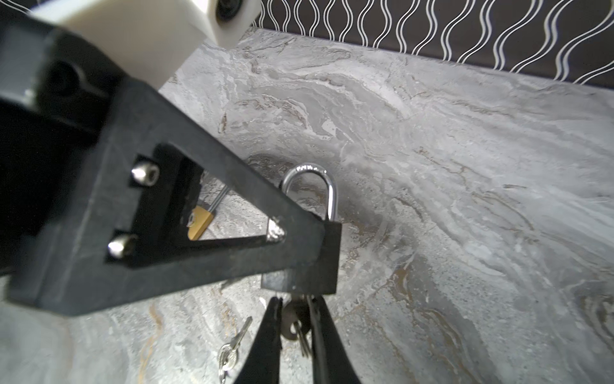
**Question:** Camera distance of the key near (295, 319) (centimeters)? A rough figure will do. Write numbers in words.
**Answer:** eight centimetres

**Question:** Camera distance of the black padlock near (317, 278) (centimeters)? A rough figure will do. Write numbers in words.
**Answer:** nine centimetres

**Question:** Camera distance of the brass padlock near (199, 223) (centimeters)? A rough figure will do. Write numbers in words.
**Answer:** twenty-seven centimetres

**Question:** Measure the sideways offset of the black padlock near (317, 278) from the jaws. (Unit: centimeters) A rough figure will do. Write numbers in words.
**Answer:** right one centimetre

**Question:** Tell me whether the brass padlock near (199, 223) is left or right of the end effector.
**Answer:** left

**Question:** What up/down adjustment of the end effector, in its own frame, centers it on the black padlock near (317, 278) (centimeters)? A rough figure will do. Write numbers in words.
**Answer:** up two centimetres

